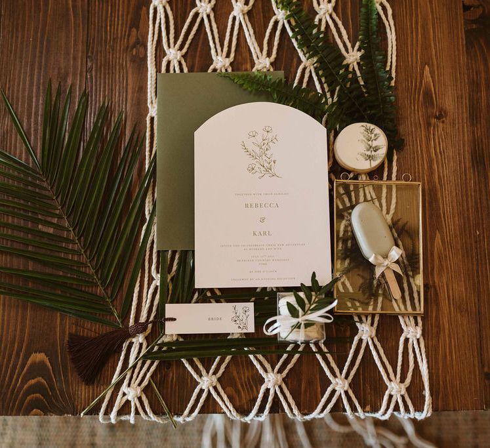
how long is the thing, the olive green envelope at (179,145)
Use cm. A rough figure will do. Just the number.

19

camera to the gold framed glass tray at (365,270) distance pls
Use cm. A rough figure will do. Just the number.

54

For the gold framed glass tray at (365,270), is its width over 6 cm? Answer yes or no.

yes

